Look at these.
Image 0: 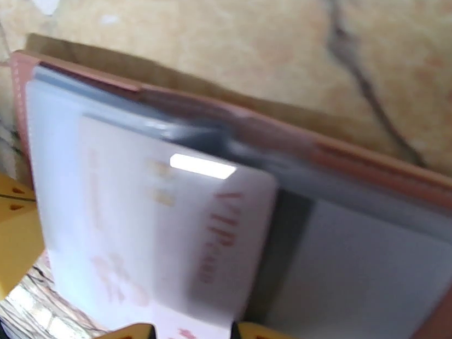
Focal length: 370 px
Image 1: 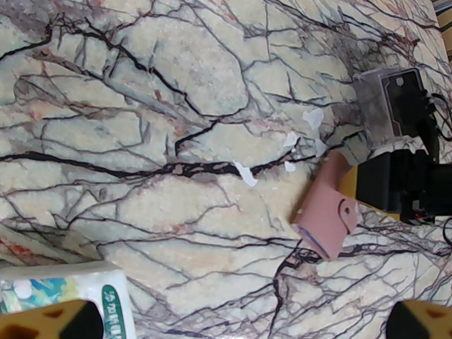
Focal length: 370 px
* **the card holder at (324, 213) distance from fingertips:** 31 centimetres.
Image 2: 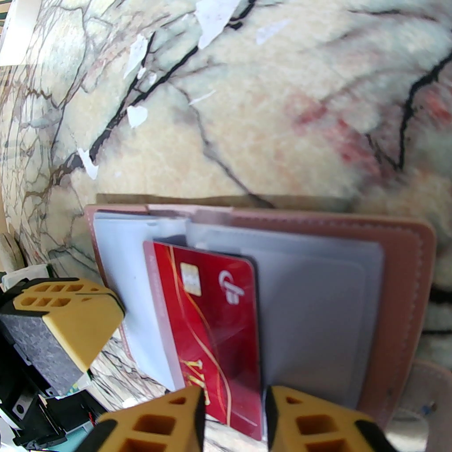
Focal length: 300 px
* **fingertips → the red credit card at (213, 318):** 2 centimetres.
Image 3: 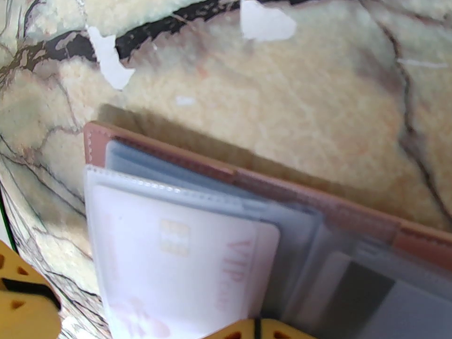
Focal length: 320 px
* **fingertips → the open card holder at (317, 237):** 3 centimetres.
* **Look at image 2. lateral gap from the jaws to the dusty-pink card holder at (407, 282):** Right: 4 centimetres.
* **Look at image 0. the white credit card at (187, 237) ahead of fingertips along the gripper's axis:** 1 centimetre.
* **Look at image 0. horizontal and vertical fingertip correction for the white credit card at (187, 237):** Left: 0 centimetres, up: 2 centimetres.
